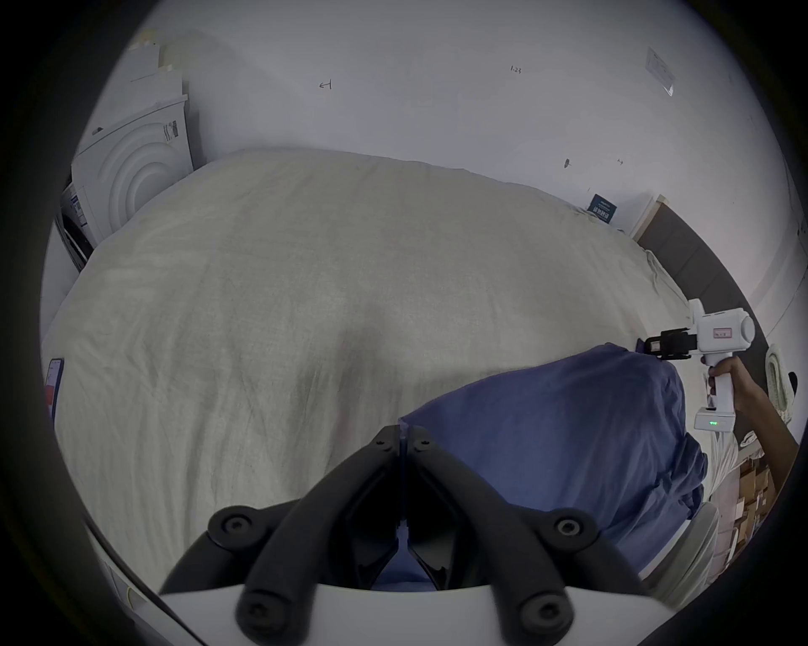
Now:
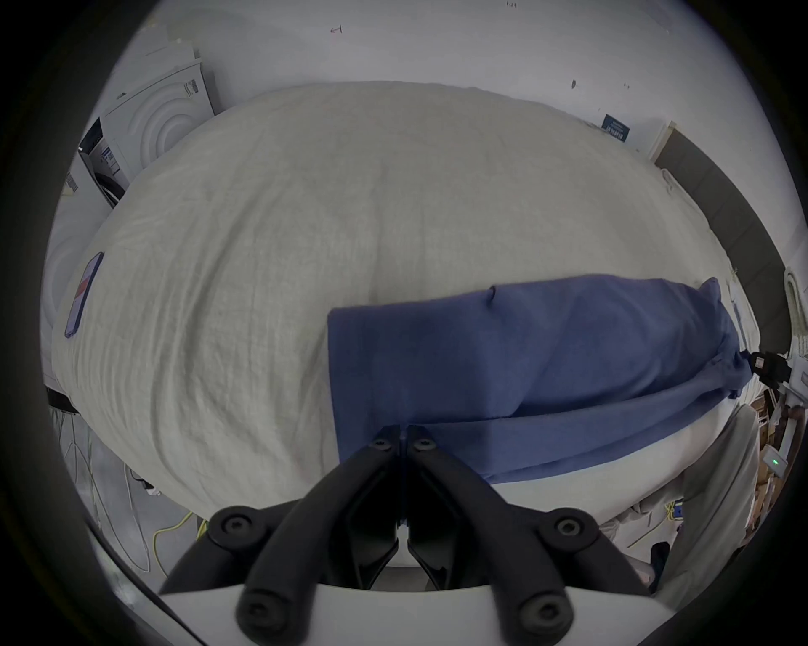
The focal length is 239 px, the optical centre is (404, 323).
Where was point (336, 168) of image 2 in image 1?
[285, 395]
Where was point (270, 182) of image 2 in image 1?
[214, 398]
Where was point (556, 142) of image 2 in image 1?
[550, 276]
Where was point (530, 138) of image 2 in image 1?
[523, 282]
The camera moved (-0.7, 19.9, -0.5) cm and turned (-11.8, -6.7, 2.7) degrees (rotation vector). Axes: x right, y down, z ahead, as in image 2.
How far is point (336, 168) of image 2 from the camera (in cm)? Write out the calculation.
Same point in image 1: (285, 395)
Lens distortion: too large to triangulate
Depth by eye ≈ 22.0 cm
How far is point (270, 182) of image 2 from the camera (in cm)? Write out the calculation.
Same point in image 1: (214, 398)
Lens distortion: too large to triangulate
Depth by eye ≈ 21.0 cm
